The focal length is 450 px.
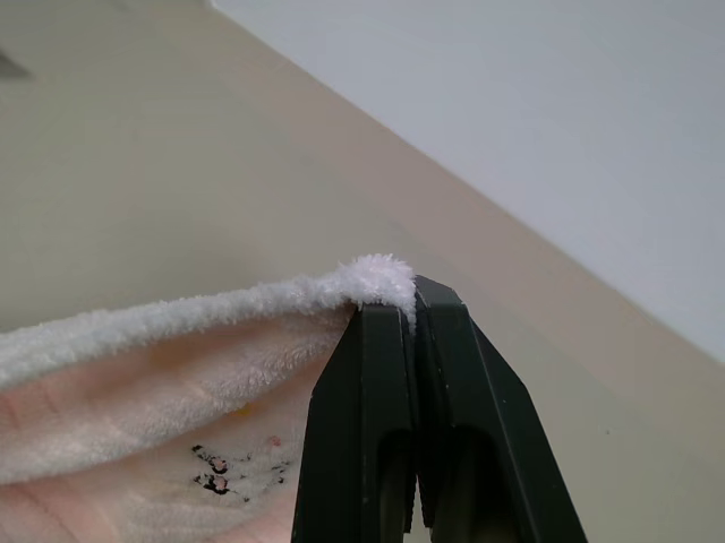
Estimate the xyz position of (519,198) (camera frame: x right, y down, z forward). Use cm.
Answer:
(20.7, -9.3, 57.1)

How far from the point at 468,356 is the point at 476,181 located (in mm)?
561

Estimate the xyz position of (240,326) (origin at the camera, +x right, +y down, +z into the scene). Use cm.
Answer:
(-2.2, 1.1, 8.5)

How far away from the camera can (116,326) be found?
7.9 cm

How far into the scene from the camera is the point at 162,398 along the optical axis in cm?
10.1

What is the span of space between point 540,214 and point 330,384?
21.85 inches

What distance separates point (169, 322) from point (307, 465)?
0.037m

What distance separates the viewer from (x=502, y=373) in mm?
69

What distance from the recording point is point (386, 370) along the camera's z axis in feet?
0.217

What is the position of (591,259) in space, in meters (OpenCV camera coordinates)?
(0.289, -0.014, 0.548)

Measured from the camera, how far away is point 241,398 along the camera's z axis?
3.82 inches

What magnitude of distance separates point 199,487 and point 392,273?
0.108m

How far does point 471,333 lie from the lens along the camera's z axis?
7.3 cm

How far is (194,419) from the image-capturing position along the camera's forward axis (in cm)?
10.2

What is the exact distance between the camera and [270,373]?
0.300ft

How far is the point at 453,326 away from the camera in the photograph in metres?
0.074
